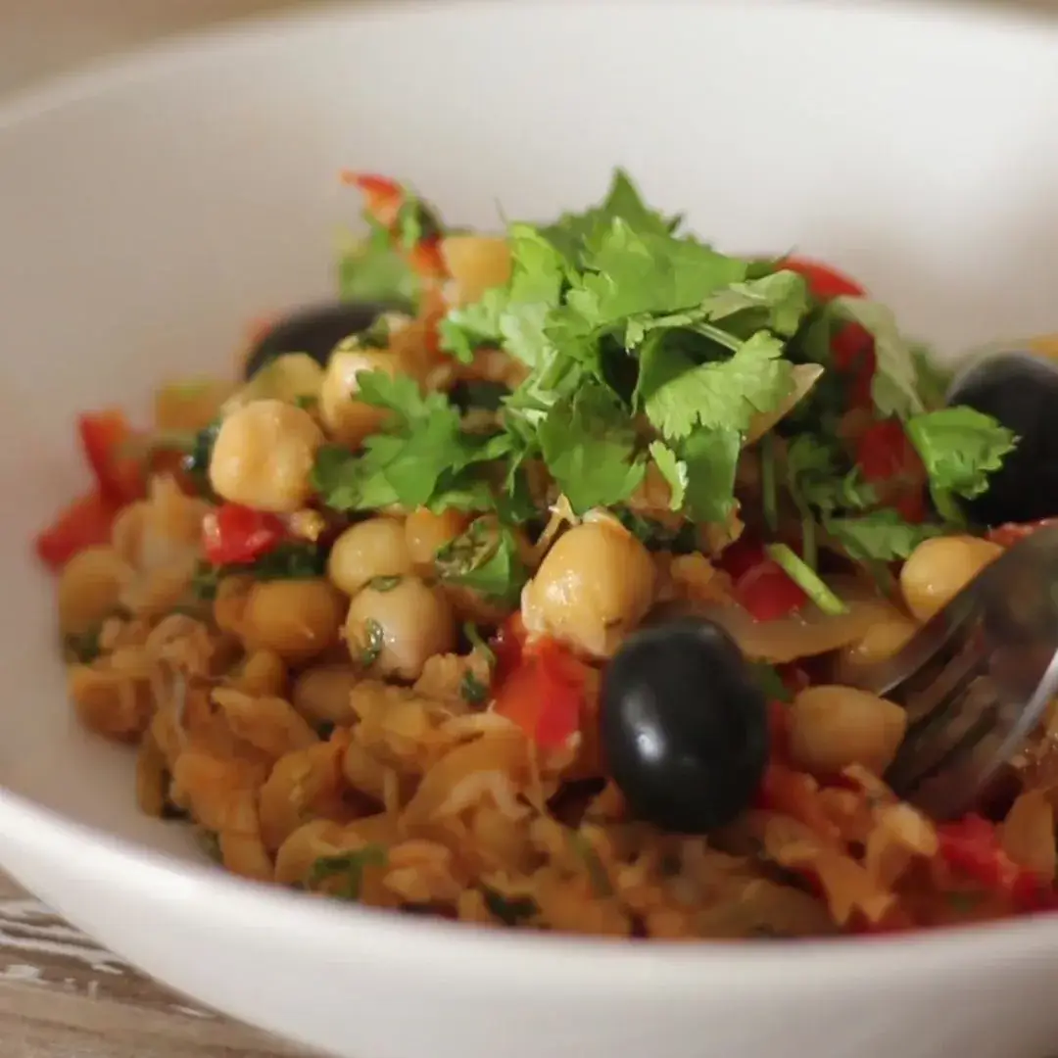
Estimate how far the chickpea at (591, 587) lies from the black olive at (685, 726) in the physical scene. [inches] about 0.9 inches
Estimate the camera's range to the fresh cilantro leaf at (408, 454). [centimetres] about 22.5 centimetres
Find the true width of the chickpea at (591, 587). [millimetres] about 12 millimetres
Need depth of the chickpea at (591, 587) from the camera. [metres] about 0.211 metres
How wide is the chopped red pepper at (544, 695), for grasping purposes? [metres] about 0.009 metres
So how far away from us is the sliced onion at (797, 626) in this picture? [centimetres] about 22.0 centimetres
